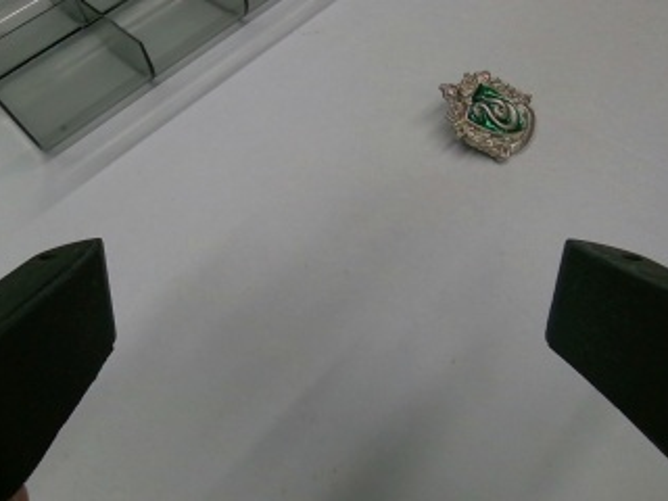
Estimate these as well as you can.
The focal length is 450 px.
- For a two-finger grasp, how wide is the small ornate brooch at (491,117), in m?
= 0.040
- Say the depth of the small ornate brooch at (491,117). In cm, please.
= 17.6
